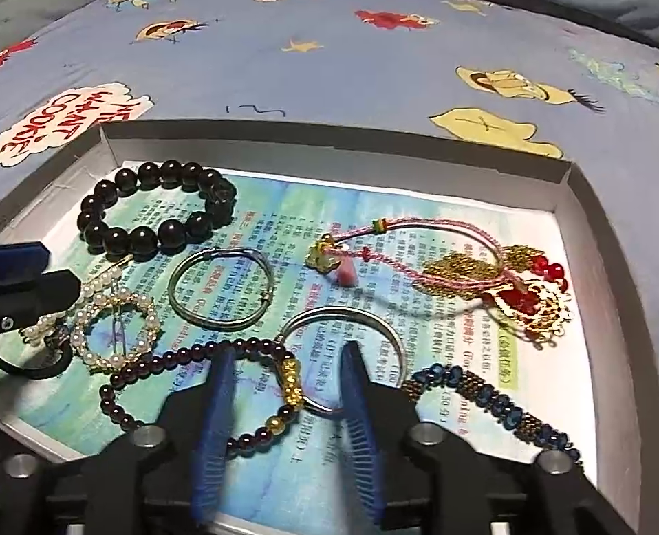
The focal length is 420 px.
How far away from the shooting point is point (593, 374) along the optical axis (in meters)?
0.143

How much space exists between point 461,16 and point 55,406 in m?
0.761

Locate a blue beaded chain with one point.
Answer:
(495,401)

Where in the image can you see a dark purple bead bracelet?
(179, 360)

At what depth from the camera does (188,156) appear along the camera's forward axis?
0.243m

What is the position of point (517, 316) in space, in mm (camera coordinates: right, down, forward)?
(78, 20, 162)

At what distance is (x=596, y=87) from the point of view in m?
0.402

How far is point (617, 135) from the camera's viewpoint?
1.015ft

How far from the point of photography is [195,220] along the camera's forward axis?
19.8cm

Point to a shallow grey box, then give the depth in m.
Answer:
[605, 243], 0.159 m

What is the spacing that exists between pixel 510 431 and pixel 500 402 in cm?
1.2

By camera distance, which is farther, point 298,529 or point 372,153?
point 372,153

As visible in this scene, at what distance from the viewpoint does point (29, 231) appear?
7.73 inches

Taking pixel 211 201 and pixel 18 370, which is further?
pixel 211 201

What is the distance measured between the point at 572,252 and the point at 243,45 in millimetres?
430

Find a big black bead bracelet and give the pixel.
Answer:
(158, 209)

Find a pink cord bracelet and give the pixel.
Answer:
(426, 250)

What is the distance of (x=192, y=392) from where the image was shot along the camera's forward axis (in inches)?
3.74

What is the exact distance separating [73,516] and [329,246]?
6.15 inches

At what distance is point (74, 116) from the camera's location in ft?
1.042

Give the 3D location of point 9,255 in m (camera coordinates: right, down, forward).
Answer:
(-0.136, -0.004, 0.144)

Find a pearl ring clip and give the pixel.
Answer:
(113, 329)

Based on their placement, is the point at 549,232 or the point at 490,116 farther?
the point at 490,116
